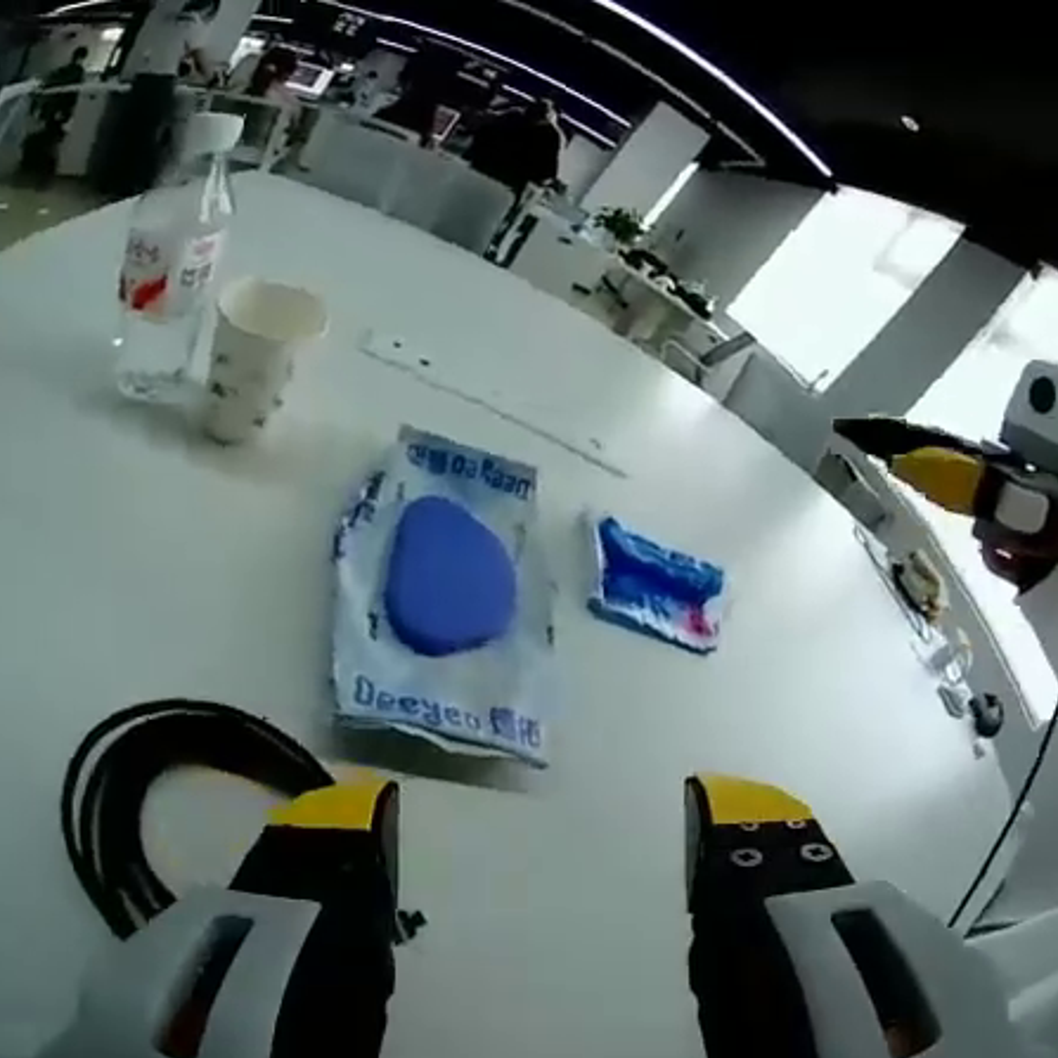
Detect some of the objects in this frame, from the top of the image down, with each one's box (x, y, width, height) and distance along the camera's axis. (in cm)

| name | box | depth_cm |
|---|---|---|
| green potted plant | [594, 206, 52, 40] | 295.6 |
| white chair | [660, 324, 95, 64] | 268.5 |
| white chair | [722, 348, 109, 125] | 135.3 |
| white blue wipes packet | [331, 426, 223, 341] | 22.3 |
| white blue wipes packet | [585, 514, 142, 142] | 36.7 |

